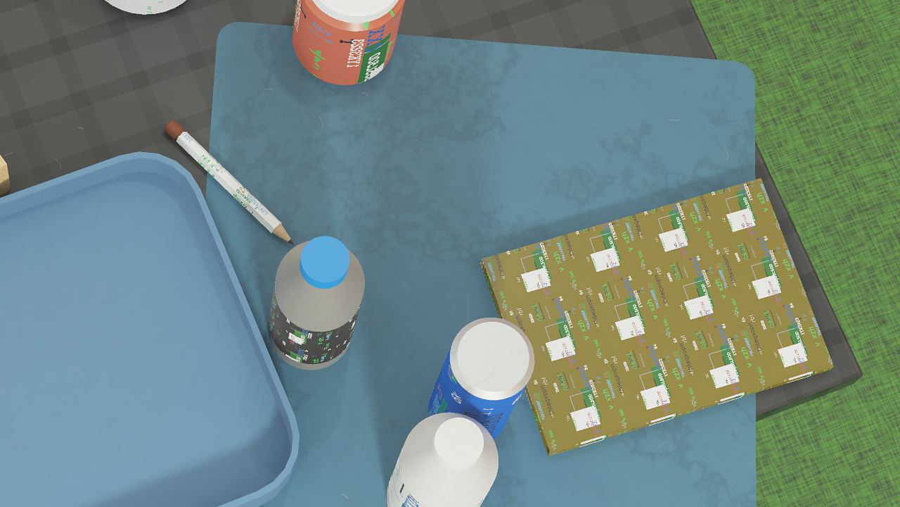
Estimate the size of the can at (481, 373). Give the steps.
Real size ≈ 5.1 cm
Edge pixels: (445, 358), (522, 390)
Size in pixels = √((522 − 445)² + (390 − 358)²) = 83 px
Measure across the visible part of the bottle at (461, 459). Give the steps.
Real size ≈ 6.2 cm
Edge pixels: (398, 459), (498, 459)
Size in pixels = 498 − 398 = 100 px
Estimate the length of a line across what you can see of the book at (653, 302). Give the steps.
Real size ≈ 14.3 cm
Edge pixels: (627, 217), (687, 413)
Size in pixels = √((687 − 627)² + (413 − 217)²) = 205 px
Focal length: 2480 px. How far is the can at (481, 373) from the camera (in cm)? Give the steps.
Depth = focal length × real size / size in pixels = 2480 × 5.1 / 83 = 152.4 cm
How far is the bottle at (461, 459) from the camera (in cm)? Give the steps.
Depth = focal length × real size / size in pixels = 2480 × 6.2 / 100 = 153.8 cm
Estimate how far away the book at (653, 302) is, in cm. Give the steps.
Depth = focal length × real size / size in pixels = 2480 × 14.3 / 205 = 173.0 cm
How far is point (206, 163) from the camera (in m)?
1.68
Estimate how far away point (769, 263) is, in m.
1.70
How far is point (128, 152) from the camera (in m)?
1.69
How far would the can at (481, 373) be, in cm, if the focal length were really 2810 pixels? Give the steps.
Depth = focal length × real size / size in pixels = 2810 × 5.1 / 83 = 172.7 cm
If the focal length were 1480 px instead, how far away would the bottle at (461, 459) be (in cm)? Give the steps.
Depth = focal length × real size / size in pixels = 1480 × 6.2 / 100 = 91.8 cm
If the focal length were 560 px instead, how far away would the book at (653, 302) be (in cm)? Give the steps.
Depth = focal length × real size / size in pixels = 560 × 14.3 / 205 = 39.1 cm
